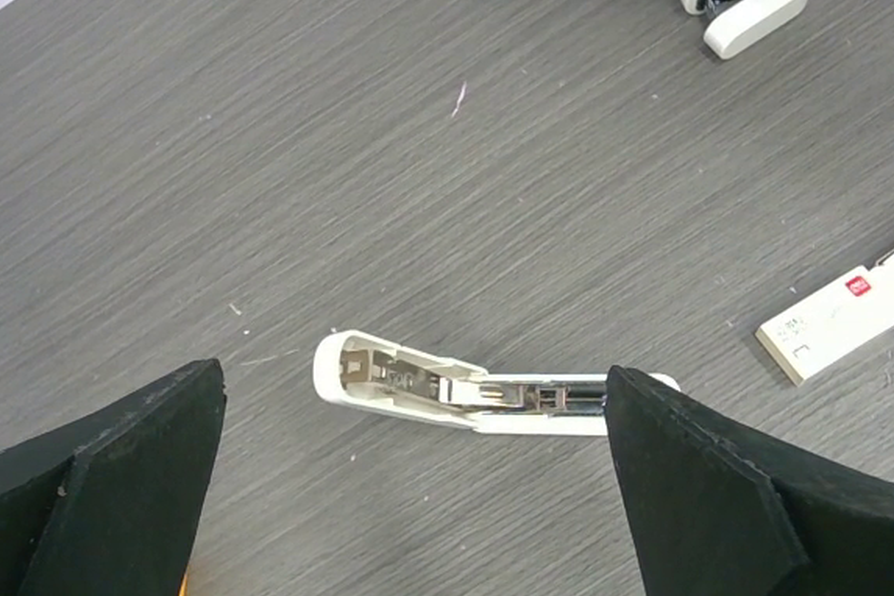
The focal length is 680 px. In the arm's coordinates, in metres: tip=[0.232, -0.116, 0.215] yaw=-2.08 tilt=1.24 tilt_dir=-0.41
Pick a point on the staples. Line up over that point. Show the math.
Staples: at (890, 281)
Where the gripper would land: (525, 471)
Gap right in the image ≈ 0.171 m
Gap up in the image ≈ 0.077 m
Image right, in the arm's axes = (cos(yaw), sin(yaw)) = (cos(-2.08), sin(-2.08)) = (-0.487, -0.873)
Image up, in the arm's axes = (-sin(yaw), cos(yaw)) = (0.873, -0.487)
Move = gap right × image right + gap up × image up = 0.171 × (-0.487, -0.873) + 0.077 × (0.873, -0.487) = (-0.016, -0.187) m
Goal = tip + move = (0.232, -0.116) + (-0.016, -0.187) = (0.216, -0.303) m
Length of the move = √((-0.016)² + (-0.187)²) = 0.188 m
Lined up before the move (within 0.02 m)? 0.188 ≥ 0.02, so no
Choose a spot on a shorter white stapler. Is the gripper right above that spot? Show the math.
Shorter white stapler: at (760, 5)
Where the gripper would land: (525, 471)
Gap right in the image ≈ 0.141 m
Gap up in the image ≈ 0.233 m
Image right, in the arm's axes = (cos(yaw), sin(yaw)) = (cos(-2.08), sin(-2.08)) = (-0.487, -0.873)
Image up, in the arm's axes = (-sin(yaw), cos(yaw)) = (0.873, -0.487)
Move = gap right × image right + gap up × image up = 0.141 × (-0.487, -0.873) + 0.233 × (0.873, -0.487) = (0.135, -0.237) m
Goal = tip + move = (0.232, -0.116) + (0.135, -0.237) = (0.367, -0.353) m
Length of the move = √(0.135² + (-0.237)²) = 0.273 m
Lined up (within 0.02 m)? 0.273 ≥ 0.02, so no
